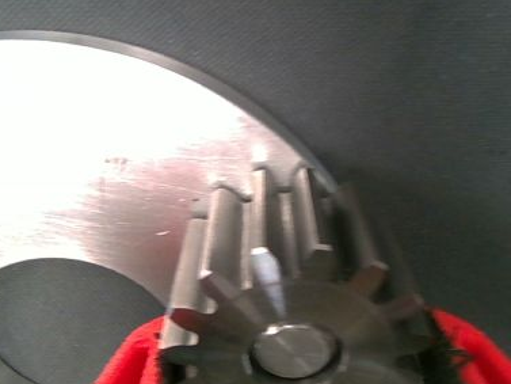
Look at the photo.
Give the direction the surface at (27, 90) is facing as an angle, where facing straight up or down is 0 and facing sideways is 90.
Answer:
Around 3°.
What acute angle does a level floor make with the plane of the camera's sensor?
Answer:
Around 25°.
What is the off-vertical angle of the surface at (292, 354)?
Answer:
Around 84°.
